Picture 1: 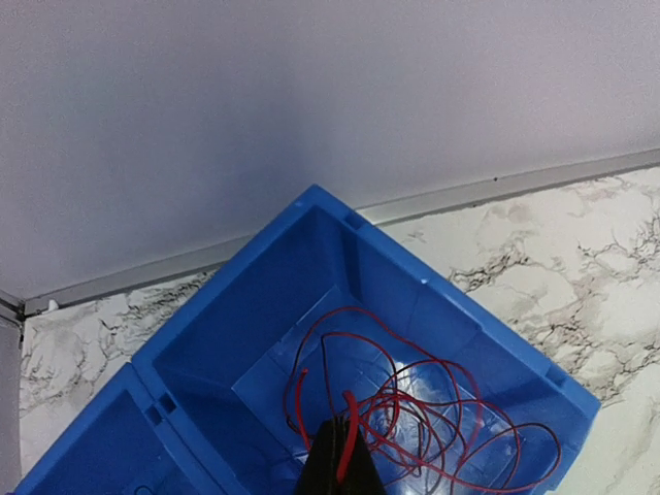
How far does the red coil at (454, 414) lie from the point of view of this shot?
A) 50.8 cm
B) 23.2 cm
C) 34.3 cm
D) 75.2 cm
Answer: B
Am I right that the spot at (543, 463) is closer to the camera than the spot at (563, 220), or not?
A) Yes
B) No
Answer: A
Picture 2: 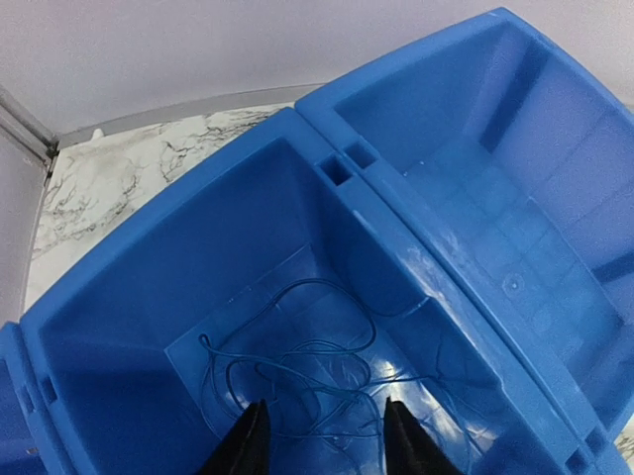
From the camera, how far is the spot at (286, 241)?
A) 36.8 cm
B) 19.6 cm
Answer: B
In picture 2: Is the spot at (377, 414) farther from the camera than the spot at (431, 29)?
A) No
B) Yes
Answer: A
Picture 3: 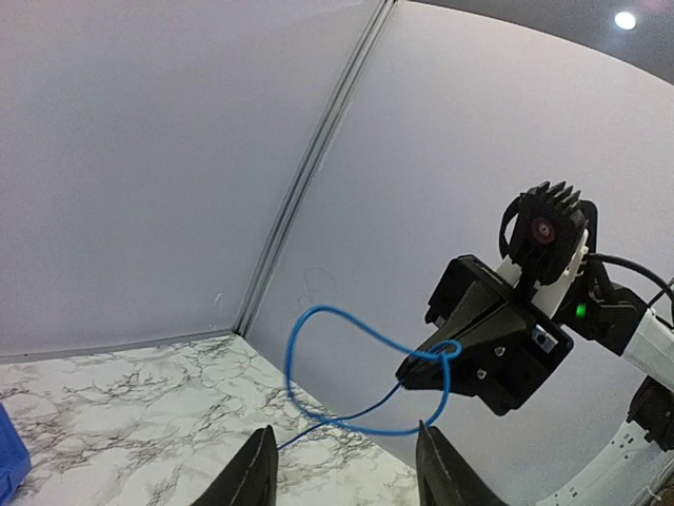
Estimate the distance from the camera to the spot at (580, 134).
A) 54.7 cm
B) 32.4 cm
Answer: A
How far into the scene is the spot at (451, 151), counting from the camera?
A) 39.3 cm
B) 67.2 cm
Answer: B
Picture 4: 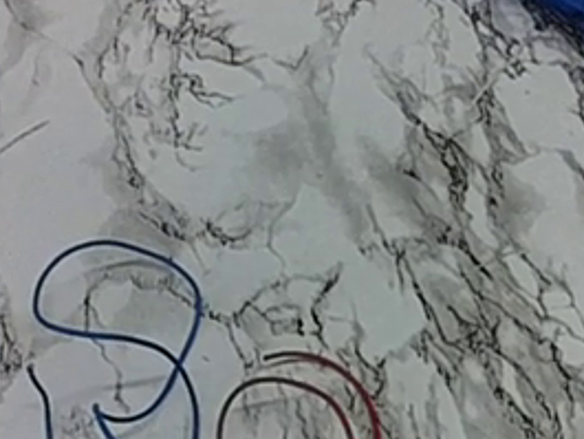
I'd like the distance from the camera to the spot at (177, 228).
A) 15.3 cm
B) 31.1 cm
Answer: B
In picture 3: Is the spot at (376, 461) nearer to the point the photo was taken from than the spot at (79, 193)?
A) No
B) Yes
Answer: A
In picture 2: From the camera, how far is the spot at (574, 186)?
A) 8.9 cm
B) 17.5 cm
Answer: B
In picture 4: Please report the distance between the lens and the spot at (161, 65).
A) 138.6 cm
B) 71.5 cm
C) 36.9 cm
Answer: C
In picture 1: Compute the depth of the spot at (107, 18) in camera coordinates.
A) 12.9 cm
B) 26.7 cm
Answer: A
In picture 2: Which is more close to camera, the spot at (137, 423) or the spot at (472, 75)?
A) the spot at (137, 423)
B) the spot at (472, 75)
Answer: A
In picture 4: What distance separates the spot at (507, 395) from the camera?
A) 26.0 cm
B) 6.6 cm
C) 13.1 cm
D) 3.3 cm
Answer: A
